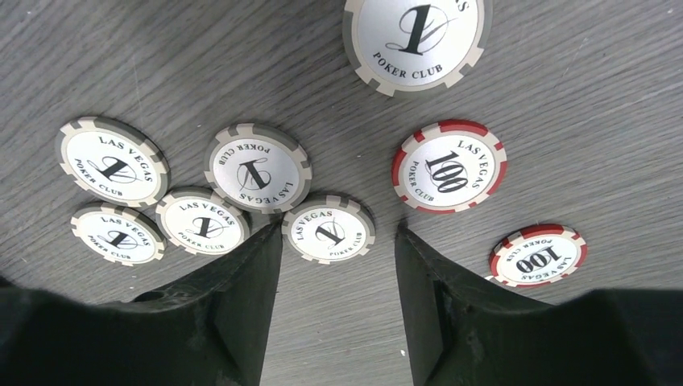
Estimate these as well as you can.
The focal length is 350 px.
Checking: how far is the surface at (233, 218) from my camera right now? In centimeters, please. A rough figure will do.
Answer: Around 14 centimeters.
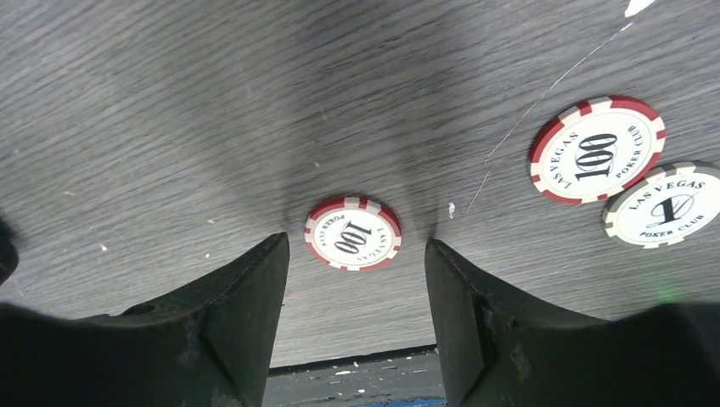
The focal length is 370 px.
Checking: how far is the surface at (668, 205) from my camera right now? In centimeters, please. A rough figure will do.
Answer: Around 13 centimeters.
